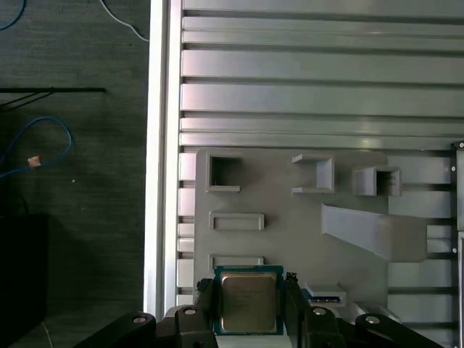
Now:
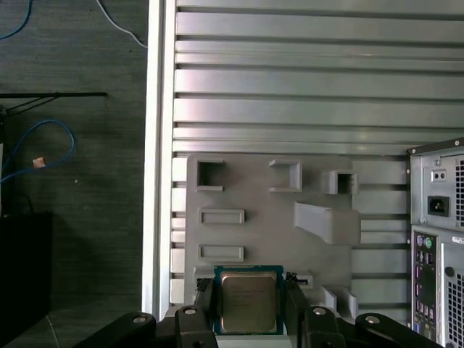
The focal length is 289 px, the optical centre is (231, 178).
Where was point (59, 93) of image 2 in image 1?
[55, 89]
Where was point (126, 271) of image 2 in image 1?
[126, 275]
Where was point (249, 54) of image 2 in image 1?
[267, 33]
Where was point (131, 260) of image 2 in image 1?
[131, 264]
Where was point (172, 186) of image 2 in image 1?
[179, 186]
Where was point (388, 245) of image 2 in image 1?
[429, 254]
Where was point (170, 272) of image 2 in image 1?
[177, 286]
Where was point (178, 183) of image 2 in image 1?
[186, 183]
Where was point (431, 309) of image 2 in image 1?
out of view
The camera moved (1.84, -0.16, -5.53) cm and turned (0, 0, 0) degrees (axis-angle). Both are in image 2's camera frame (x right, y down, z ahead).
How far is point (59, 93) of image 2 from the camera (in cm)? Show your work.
Same point in image 1: (55, 89)
Lens distortion: small
With the camera's turn undone = (55, 89) rotated by (0, 0, 0) degrees = (55, 89)
Disparity in x = 55 - 59 = -4 px, too small to triangulate
Depth by eye ≈ 112.6 cm
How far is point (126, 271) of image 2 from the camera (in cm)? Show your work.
Same point in image 1: (126, 275)
Lens distortion: small
With the camera's turn undone = (126, 275) rotated by (0, 0, 0) degrees = (126, 275)
Disparity in y = 275 - 271 = 4 px, too small to triangulate
Depth by eye ≈ 120.8 cm
